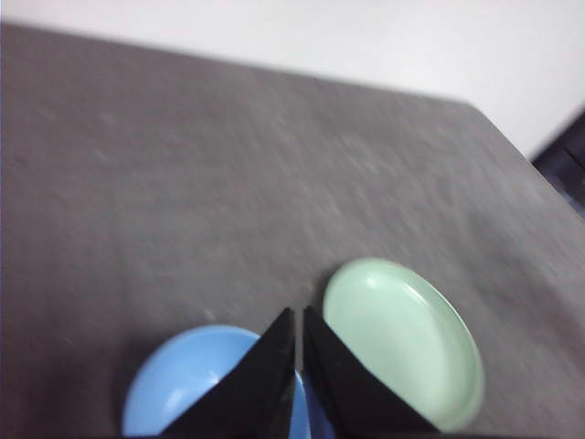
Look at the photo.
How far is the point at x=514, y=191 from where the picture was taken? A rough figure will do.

It's roughly 892mm from the lens.

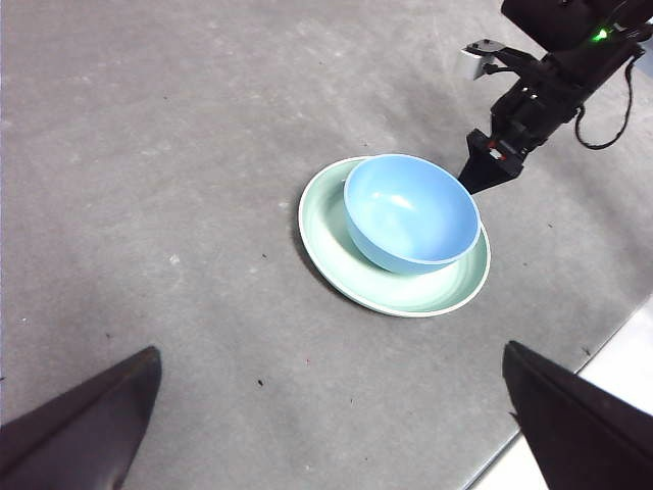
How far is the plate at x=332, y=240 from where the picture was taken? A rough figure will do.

It's roughly 462mm from the lens.

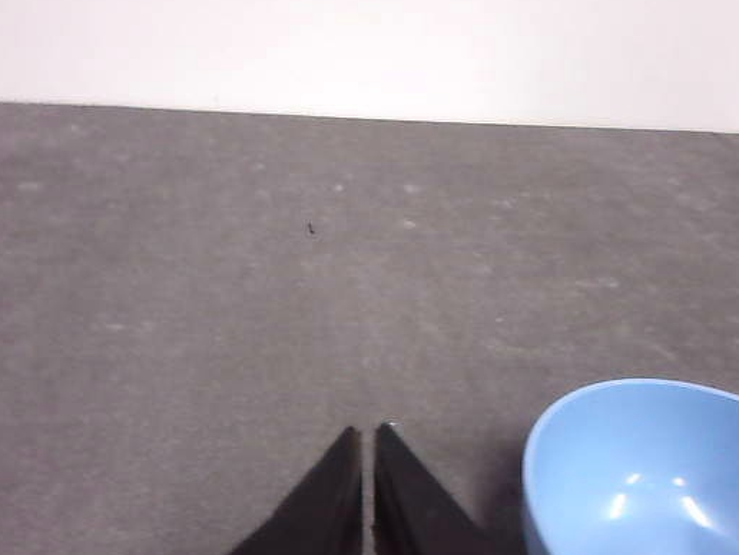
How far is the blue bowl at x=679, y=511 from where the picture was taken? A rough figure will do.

It's roughly 269mm from the lens.

